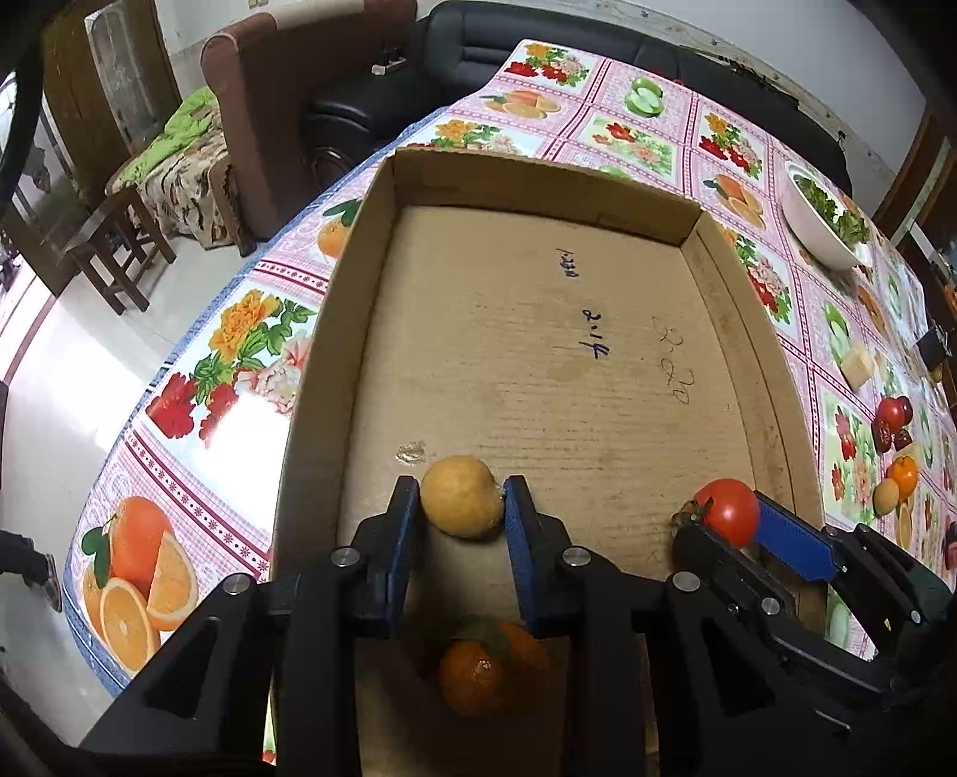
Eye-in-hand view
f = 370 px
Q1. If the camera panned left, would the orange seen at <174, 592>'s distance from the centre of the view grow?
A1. No.

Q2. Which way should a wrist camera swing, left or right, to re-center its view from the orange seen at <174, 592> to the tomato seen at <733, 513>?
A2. Right.

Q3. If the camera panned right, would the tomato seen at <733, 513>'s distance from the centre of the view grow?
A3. No.

